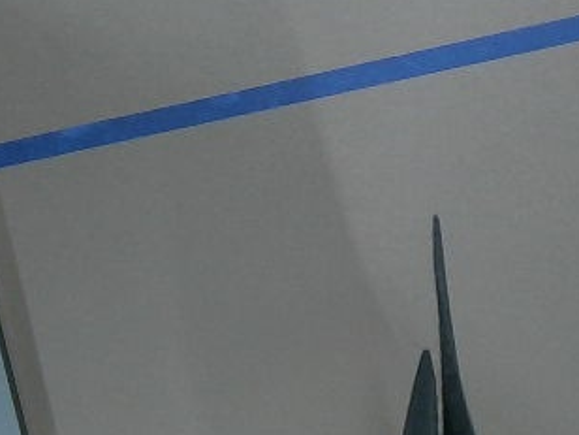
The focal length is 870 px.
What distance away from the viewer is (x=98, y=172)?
367 millimetres

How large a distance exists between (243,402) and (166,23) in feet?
0.520

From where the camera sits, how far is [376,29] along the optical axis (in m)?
0.349

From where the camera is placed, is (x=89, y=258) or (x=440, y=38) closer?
(x=440, y=38)

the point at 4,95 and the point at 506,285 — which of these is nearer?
the point at 506,285

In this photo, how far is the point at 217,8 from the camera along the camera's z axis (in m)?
0.357

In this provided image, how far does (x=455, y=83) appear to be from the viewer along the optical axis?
0.346 meters

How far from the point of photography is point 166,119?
0.362 m

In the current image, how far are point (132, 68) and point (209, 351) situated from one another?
120 mm

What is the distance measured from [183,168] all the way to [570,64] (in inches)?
6.41

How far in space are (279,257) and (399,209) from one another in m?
0.053

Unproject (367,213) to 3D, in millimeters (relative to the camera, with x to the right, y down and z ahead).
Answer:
(32, -2, 353)

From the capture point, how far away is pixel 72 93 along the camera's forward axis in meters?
0.366

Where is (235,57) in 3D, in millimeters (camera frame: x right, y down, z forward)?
(-21, -65, 357)

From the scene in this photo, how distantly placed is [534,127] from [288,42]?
106 mm

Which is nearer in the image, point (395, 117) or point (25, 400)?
point (395, 117)

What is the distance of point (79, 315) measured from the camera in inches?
14.59

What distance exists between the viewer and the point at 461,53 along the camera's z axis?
0.345 meters

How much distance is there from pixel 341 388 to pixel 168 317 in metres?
0.077

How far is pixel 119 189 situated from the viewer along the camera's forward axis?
36.6cm

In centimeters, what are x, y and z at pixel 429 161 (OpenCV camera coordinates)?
(5.7, -2.3, 34.8)
